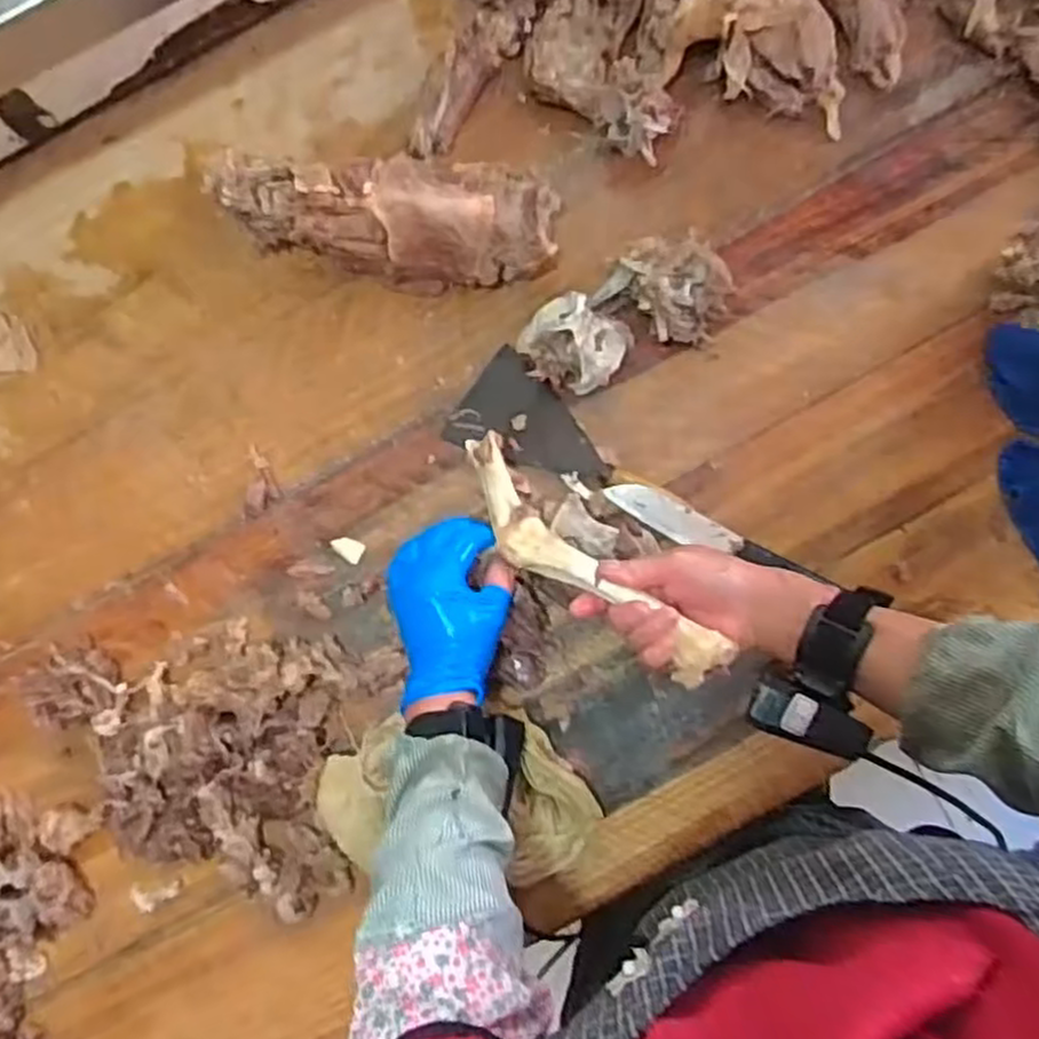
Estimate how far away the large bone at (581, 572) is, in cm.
59.3
